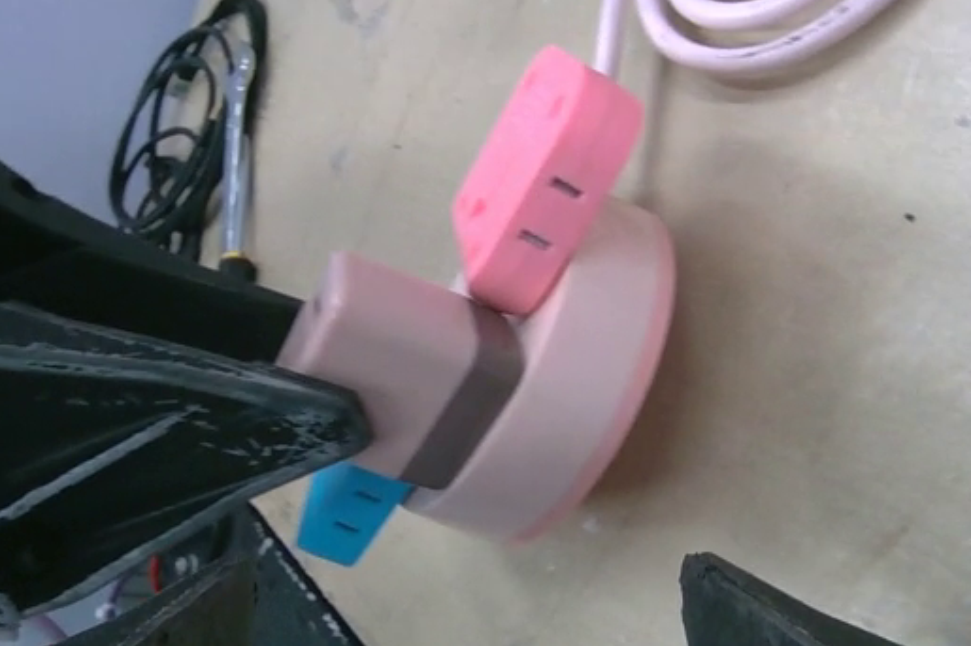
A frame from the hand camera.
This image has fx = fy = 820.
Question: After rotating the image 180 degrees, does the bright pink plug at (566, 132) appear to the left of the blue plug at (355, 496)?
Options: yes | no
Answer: yes

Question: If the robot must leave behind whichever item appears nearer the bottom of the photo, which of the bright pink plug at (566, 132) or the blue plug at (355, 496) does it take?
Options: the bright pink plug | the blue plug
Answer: the bright pink plug

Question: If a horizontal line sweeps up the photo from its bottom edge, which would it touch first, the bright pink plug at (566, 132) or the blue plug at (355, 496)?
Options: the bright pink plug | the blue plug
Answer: the blue plug

